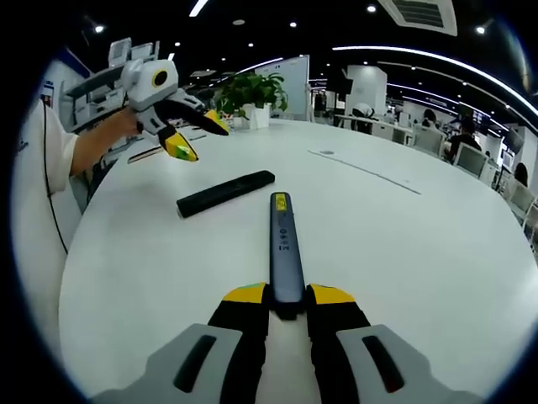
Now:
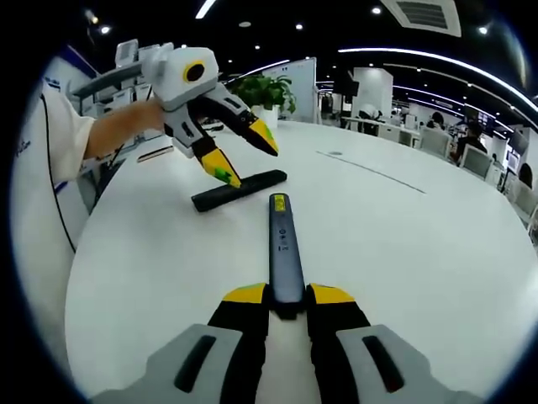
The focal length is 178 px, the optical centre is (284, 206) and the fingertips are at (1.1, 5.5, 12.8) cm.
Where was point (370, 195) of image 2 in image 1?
[363, 197]
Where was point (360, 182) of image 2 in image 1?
[352, 182]
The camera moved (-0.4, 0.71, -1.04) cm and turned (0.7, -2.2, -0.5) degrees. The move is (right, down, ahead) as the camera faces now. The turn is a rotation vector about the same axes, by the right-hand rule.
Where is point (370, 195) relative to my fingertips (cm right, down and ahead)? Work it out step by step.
Same point in image 1: (363, 197)
Lens distortion: small
Corrected for the turn = (363, 197) rotated by (-0.7, 2.2, 0.5) degrees = (371, 200)
Parallax in y = 200 − 195 = 5 px, too small to triangulate
Depth ≈ 25.2 cm
Right of the camera ≈ 13.3 cm
Down from the camera ≈ -1.7 cm
Offset = (right, down, depth) − fingertips = (13.3, -1.7, 25.2) − (1.1, 5.5, 12.8) = (12.2, -7.2, 12.4) cm
Between the fingers? no
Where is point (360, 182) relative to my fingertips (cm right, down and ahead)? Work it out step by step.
Same point in image 1: (352, 182)
Lens distortion: small
Corrected for the turn = (352, 182) rotated by (-0.7, 2.2, 0.5) degrees = (360, 184)
Parallax in y = 184 − 182 = 2 px, too small to triangulate
Depth ≈ 29.4 cm
Right of the camera ≈ 13.5 cm
Down from the camera ≈ -4.3 cm
Offset = (right, down, depth) − fingertips = (13.5, -4.3, 29.4) − (1.1, 5.5, 12.8) = (12.4, -9.8, 16.6) cm
Between the fingers? no
